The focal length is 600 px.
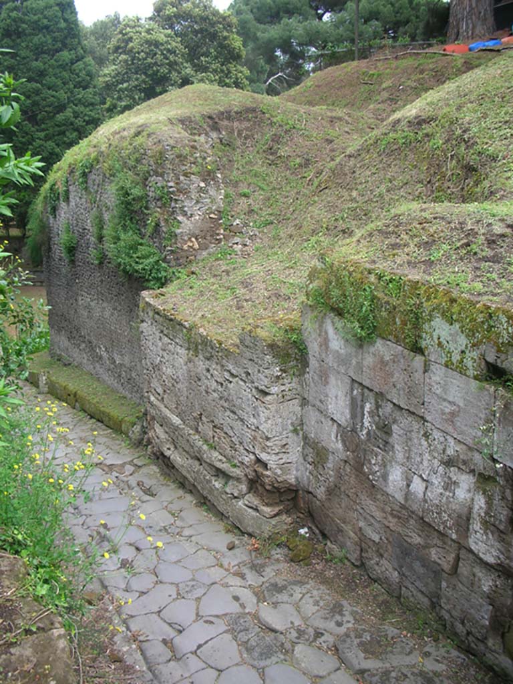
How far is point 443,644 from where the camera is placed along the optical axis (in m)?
3.93

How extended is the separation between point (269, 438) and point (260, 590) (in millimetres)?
1248

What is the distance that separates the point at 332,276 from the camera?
4.61 metres

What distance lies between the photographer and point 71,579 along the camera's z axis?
4.29 meters

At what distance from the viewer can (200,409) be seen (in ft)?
21.2

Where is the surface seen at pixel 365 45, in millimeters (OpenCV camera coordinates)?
(3531, -9659, 19375)

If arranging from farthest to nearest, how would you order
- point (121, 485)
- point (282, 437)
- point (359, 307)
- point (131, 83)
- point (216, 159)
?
point (131, 83)
point (216, 159)
point (121, 485)
point (282, 437)
point (359, 307)

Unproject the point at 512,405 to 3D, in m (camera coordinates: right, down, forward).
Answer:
(1.37, 0.34, 3.18)

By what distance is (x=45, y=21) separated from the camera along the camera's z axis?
2119 centimetres

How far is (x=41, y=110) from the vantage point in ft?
69.5

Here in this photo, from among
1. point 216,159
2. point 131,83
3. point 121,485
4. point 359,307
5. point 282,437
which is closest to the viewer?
point 359,307

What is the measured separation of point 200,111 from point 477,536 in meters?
9.03

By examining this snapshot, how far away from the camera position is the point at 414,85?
1261 centimetres

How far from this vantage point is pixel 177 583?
196 inches

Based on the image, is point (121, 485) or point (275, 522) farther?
point (121, 485)

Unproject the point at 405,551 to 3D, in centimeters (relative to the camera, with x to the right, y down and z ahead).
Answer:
(106, 148, 422)

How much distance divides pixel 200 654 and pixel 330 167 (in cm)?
699

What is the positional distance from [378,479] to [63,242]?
987 centimetres

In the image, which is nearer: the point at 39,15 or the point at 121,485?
the point at 121,485

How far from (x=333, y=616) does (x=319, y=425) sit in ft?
4.81

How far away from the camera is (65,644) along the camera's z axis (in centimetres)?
302

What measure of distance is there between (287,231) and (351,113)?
469cm

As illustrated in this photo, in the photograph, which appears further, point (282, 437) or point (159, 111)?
point (159, 111)
